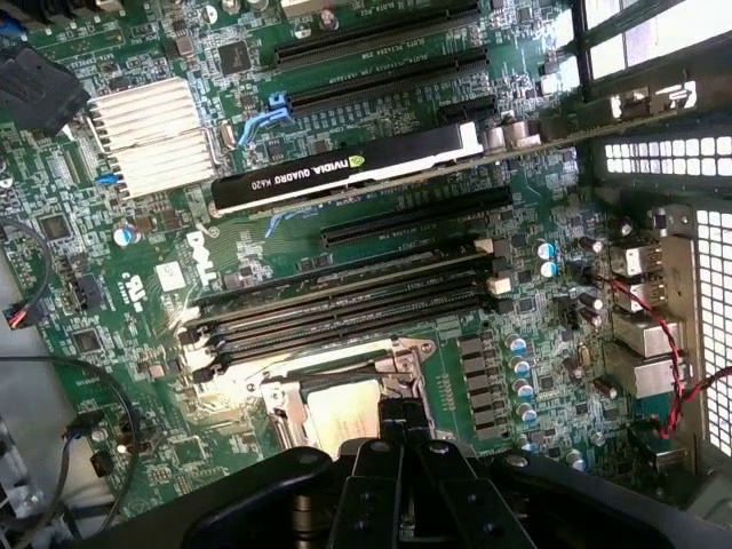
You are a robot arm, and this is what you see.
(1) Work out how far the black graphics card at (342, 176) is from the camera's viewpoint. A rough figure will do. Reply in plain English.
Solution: The range from the camera to the black graphics card at (342, 176) is 0.14 meters.
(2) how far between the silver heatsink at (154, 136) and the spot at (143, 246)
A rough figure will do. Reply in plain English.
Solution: A string stretched from the silver heatsink at (154, 136) to the spot at (143, 246) would measure 0.05 meters.
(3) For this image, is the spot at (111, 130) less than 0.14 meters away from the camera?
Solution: no
